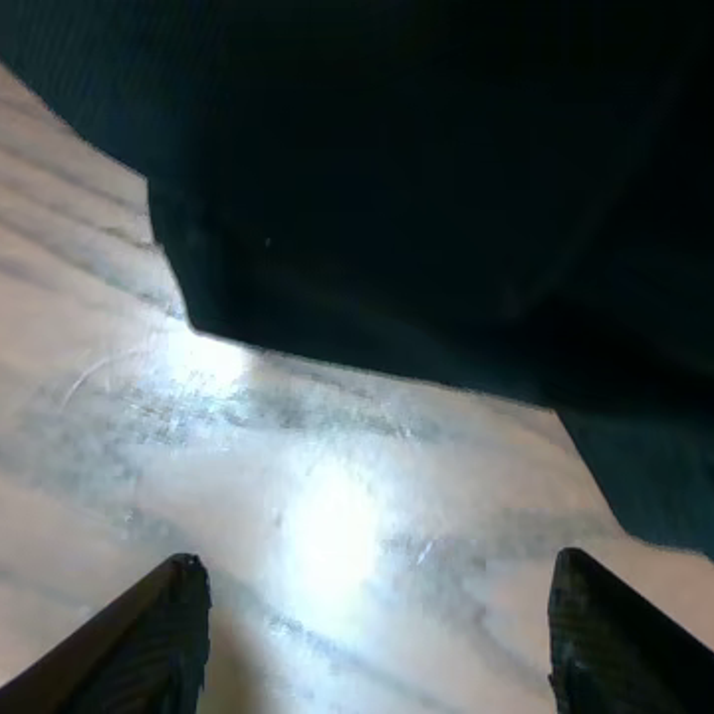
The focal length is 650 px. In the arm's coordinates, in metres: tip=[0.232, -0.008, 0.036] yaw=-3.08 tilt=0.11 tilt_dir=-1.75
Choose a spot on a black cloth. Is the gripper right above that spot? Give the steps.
Black cloth: pixel (617, 211)
Spot straight below the gripper: (355, 437)
Gap right in the image ≈ 0.048 m
Gap up in the image ≈ 0.049 m
Image right, in the arm's axes = (cos(yaw), sin(yaw)) = (cos(-3.08), sin(-3.08)) = (-0.998, -0.062)
Image up, in the arm's axes = (-sin(yaw), cos(yaw)) = (0.062, -0.998)
Move = gap right × image right + gap up × image up = 0.048 × (-0.998, -0.062) + 0.049 × (0.062, -0.998) = (-0.045, -0.052) m
Target = tip + move = (0.232, -0.008) + (-0.045, -0.052) = (0.187, -0.060) m
Length of the move = √((-0.045)² + (-0.052)²) = 0.069 m
Lined up (within 0.02 m)? 0.069 ≥ 0.02, so no
